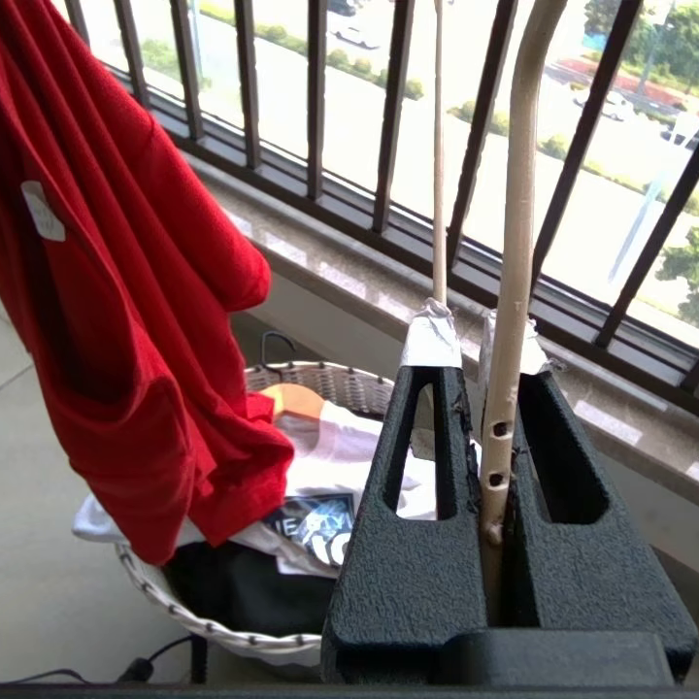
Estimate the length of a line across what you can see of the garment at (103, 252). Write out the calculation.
Real span ≈ 13.2 cm
Opposite edges: (0, 295), (218, 206)
Apparent span = √((218 - 0)² + (295 - 206)²) = 235 px
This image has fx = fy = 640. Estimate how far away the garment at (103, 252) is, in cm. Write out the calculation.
Depth = focal length · real span / apparent span = 640 · 13.2 / 235 = 35.9 cm
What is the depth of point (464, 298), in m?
0.974
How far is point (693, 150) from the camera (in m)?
0.658
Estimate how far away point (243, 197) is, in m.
1.065
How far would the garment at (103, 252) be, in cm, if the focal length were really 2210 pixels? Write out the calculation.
Depth = focal length · real span / apparent span = 2210 · 13.2 / 235 = 124.1 cm
